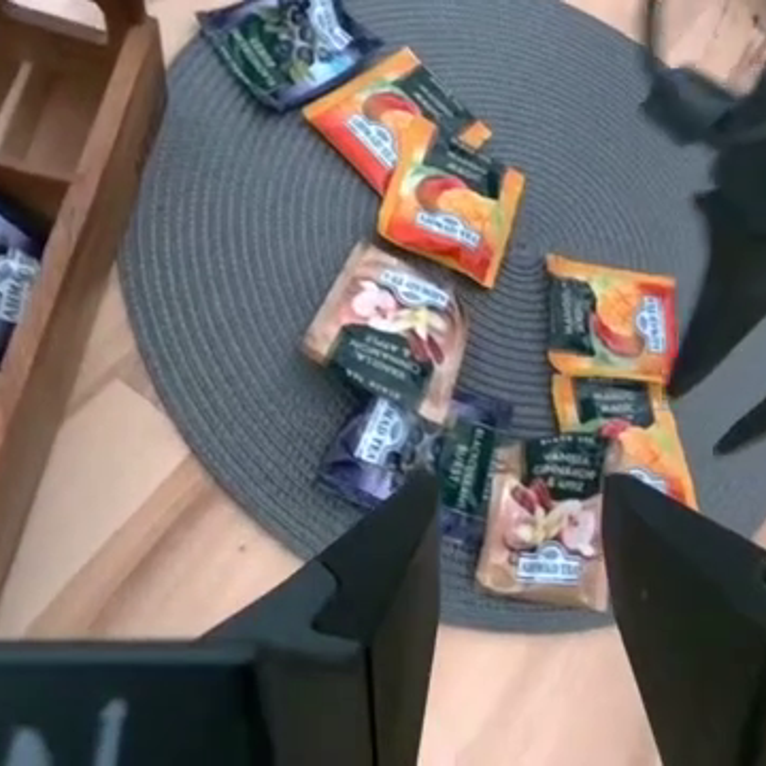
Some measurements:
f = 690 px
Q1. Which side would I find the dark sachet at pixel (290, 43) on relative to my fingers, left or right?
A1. Left.

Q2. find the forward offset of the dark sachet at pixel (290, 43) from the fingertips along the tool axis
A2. 0.279 meters.

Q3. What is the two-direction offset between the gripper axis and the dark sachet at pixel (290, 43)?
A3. Left 0.096 meters, up 0.100 meters.

